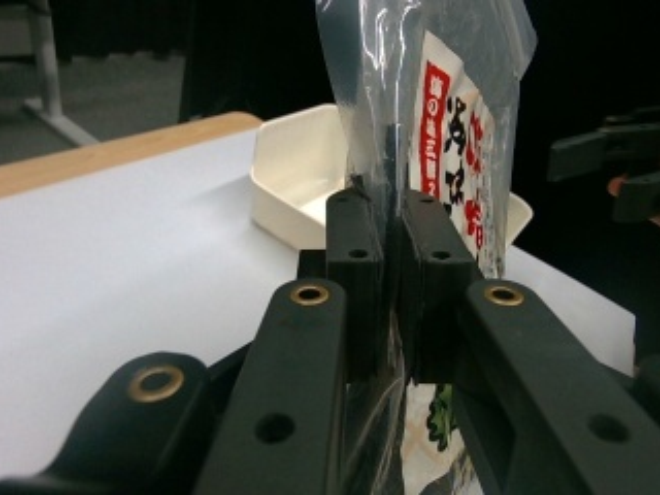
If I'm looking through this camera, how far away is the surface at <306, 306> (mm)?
73
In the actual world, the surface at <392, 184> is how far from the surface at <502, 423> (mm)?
58
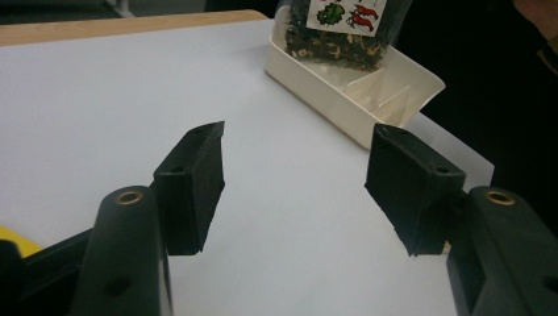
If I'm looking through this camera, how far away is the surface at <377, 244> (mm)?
290
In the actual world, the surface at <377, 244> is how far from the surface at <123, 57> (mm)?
366
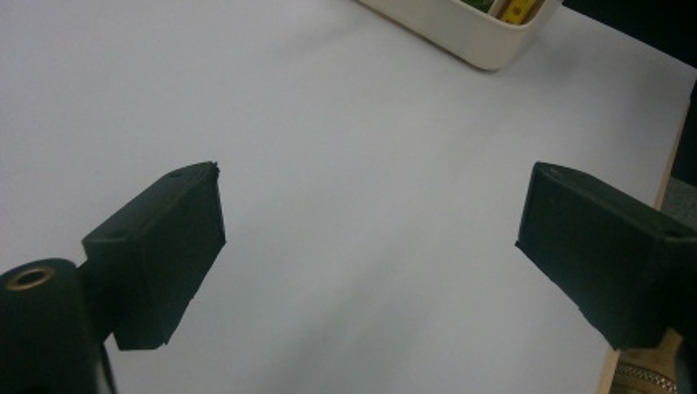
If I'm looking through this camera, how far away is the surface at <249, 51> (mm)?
303
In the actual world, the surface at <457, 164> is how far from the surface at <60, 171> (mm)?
256
